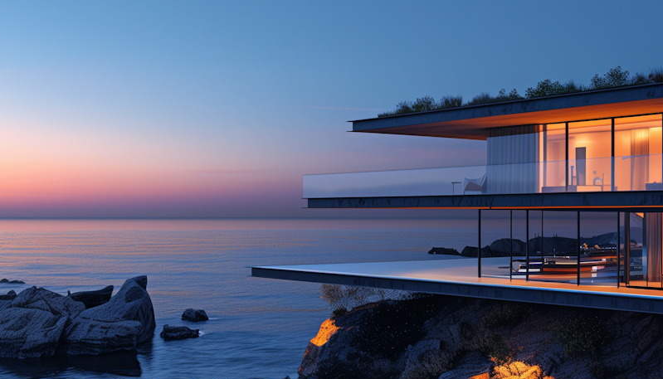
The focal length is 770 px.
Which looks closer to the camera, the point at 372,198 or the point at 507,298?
the point at 507,298

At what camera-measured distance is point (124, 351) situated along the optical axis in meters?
43.8

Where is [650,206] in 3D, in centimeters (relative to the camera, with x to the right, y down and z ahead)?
(890, 44, 2085)

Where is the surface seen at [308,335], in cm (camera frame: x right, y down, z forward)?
(-148, 948, 4982)

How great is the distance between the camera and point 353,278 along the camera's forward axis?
26.6 metres

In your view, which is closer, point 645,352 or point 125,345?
point 645,352

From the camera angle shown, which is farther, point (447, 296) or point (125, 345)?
point (125, 345)

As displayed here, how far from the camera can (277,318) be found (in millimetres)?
58188

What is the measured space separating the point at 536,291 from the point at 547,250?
27004 mm

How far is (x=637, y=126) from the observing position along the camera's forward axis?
24.3 meters

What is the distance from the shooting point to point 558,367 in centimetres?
2181

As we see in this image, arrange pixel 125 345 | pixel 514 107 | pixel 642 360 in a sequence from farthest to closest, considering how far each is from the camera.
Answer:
1. pixel 125 345
2. pixel 514 107
3. pixel 642 360

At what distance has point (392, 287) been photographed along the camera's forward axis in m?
25.3

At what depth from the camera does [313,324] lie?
55542 mm

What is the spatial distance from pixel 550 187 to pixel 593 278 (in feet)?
11.4

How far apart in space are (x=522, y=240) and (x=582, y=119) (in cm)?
4727

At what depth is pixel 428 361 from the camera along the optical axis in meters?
24.4

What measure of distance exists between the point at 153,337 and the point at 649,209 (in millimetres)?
34361

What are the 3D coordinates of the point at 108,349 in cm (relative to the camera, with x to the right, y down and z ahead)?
(-1215, 882, 4309)

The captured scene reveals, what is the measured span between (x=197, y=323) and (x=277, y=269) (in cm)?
2852

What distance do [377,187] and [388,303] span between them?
178 inches

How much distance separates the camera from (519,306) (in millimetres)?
25139

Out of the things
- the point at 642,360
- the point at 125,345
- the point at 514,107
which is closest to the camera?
the point at 642,360
